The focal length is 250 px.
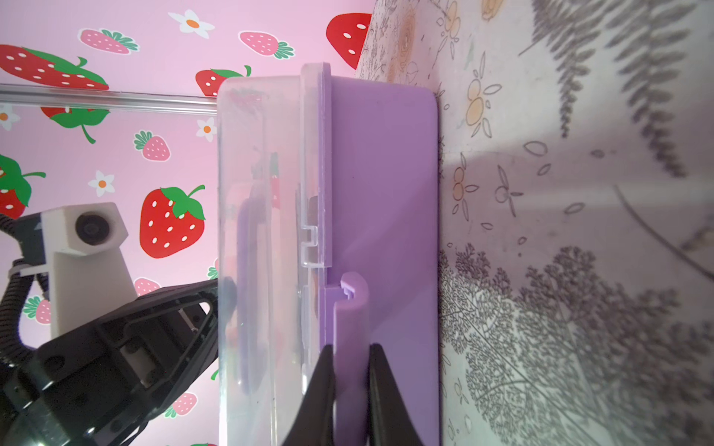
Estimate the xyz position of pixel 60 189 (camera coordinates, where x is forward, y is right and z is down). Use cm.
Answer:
(64.7, -76.1, -6.8)

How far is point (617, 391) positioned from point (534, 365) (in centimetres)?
2.5

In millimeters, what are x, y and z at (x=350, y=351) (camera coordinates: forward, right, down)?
(76, -1, 38)

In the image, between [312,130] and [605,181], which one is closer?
[605,181]

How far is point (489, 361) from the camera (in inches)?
4.31

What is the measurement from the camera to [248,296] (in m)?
0.141

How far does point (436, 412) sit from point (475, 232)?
109 millimetres

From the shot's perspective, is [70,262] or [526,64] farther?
[70,262]

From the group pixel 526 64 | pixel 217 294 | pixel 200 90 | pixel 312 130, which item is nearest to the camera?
pixel 526 64

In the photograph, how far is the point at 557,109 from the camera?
78mm

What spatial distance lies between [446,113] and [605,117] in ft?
0.282

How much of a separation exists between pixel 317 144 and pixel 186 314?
0.155 m

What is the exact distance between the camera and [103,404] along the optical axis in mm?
145

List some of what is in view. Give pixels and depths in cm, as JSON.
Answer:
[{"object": "latch", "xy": [350, 308], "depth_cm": 7.8}]

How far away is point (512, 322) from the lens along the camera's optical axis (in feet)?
0.318

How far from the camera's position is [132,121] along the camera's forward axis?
669 mm

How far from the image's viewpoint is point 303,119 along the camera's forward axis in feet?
0.425

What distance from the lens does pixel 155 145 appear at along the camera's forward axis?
679 millimetres
